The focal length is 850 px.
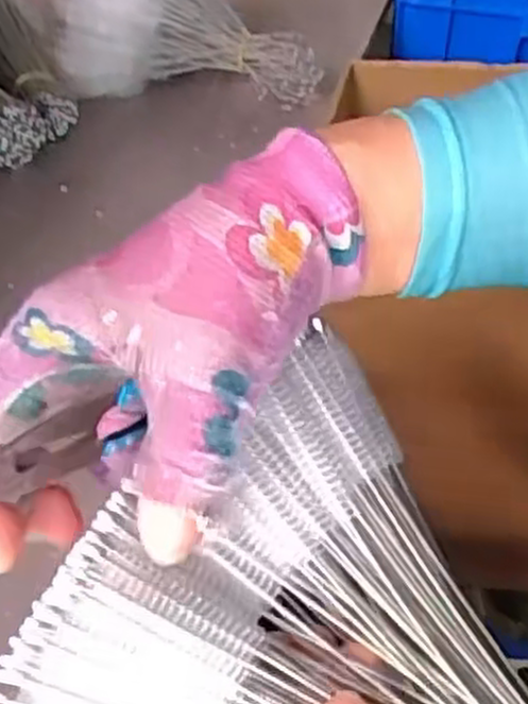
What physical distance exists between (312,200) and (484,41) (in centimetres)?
80.2

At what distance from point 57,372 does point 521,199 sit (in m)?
0.16

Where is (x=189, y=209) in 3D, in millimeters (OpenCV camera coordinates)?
(-21, -41, 253)

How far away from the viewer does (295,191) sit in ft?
0.83

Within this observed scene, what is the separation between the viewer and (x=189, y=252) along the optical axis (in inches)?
9.57

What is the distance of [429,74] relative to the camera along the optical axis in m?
0.76

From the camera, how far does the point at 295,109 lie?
74.8 cm

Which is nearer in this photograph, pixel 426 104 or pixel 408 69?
pixel 426 104

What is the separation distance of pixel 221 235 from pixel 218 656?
4.69 inches

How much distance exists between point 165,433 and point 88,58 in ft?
1.88

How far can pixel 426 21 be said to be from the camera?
0.96 meters

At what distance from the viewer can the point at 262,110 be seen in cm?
73.4

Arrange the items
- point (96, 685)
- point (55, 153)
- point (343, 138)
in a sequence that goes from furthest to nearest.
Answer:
1. point (55, 153)
2. point (343, 138)
3. point (96, 685)

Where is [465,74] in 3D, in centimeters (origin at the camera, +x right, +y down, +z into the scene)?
(17.9, -24.4, 74.5)

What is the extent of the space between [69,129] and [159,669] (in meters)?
0.56

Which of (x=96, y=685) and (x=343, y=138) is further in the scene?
(x=343, y=138)

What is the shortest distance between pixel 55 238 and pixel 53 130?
0.14 metres

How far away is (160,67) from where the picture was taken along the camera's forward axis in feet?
2.45

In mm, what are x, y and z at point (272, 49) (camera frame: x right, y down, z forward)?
(9, -255, 735)

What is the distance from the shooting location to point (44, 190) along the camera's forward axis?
64.4cm

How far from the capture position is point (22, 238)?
0.59 meters

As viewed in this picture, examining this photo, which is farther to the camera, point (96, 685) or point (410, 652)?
point (410, 652)

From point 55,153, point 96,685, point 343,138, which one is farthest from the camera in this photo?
point 55,153
